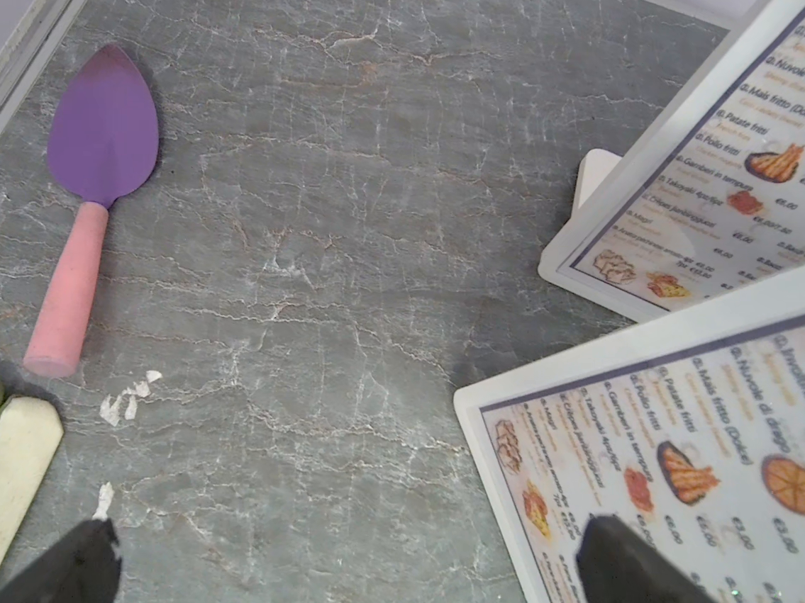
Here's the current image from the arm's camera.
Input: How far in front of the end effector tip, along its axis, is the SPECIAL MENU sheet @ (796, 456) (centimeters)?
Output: 4.4 centimeters
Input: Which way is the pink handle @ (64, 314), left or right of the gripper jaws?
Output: left
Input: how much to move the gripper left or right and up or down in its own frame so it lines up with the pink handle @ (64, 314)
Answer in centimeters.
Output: left: 15.0 centimeters, down: 4.8 centimeters
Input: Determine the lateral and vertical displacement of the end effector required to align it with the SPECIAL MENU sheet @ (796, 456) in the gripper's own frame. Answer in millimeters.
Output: right: 140 millimeters, down: 23 millimeters
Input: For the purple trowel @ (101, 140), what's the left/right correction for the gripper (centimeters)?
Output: left: 15.8 centimeters
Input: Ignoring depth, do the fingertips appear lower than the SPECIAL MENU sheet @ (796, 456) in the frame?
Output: yes
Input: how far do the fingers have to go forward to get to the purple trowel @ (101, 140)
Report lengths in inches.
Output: 10.4 inches
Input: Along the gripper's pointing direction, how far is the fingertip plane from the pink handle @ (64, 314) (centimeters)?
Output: 16.4 centimeters
